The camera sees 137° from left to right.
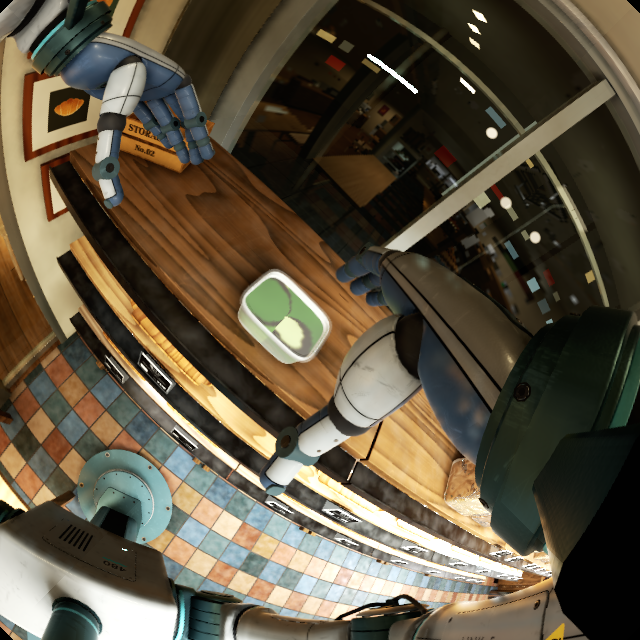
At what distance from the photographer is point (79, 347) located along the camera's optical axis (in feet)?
3.604

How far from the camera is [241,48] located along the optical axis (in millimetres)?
566

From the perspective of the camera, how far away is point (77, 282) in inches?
19.17

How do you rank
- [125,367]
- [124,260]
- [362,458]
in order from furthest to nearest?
[125,367] → [362,458] → [124,260]

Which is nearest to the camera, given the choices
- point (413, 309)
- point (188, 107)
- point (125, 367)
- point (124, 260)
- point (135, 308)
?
point (413, 309)

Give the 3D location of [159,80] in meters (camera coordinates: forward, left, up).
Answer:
(0.118, 0.123, 0.184)

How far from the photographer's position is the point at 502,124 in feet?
20.200

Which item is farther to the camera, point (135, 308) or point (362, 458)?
point (135, 308)

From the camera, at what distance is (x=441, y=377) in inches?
2.49

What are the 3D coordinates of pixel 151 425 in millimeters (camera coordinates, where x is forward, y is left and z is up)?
(1207, 941, -589)

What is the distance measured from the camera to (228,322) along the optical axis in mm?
382

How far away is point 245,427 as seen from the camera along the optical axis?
23.67 inches

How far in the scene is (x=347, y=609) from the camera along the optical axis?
1.168 metres

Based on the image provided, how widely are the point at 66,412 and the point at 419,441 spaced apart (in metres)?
1.649

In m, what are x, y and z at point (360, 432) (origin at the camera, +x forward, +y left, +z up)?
(0.105, -0.017, -0.047)

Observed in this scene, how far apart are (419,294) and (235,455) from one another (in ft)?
2.106

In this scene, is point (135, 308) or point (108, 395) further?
point (108, 395)

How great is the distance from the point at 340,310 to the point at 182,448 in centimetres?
132.2

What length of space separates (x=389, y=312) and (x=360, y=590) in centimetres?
225.1

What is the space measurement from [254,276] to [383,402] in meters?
0.399

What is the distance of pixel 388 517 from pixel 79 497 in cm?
146.2

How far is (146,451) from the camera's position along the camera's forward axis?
44.24 inches

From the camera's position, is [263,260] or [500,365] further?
[263,260]
